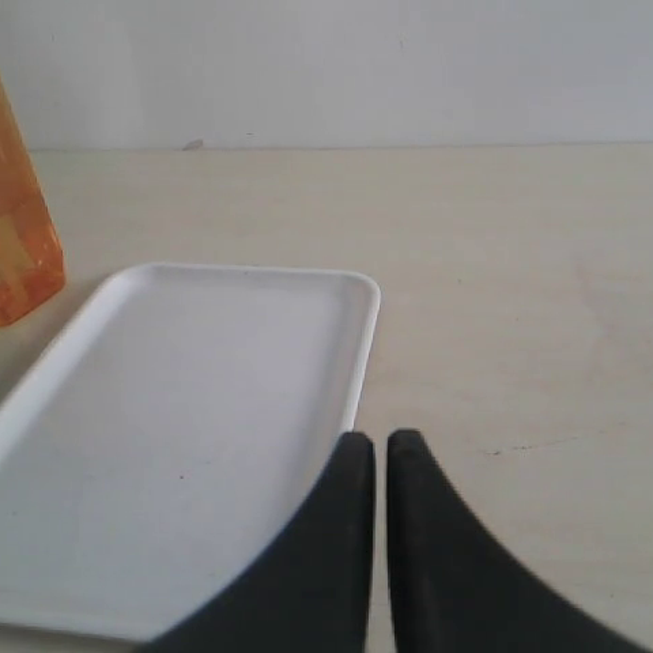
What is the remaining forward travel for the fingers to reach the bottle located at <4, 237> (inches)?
13.1 inches
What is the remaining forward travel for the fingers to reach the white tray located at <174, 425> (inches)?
9.1 inches
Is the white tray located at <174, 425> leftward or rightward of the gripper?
Left
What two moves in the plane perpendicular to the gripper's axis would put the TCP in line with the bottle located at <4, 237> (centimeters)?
Left: 24.6 centimeters, down: 4.7 centimeters
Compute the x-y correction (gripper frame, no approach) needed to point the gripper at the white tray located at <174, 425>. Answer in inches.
Left: 4.6 inches, down: 5.0 inches
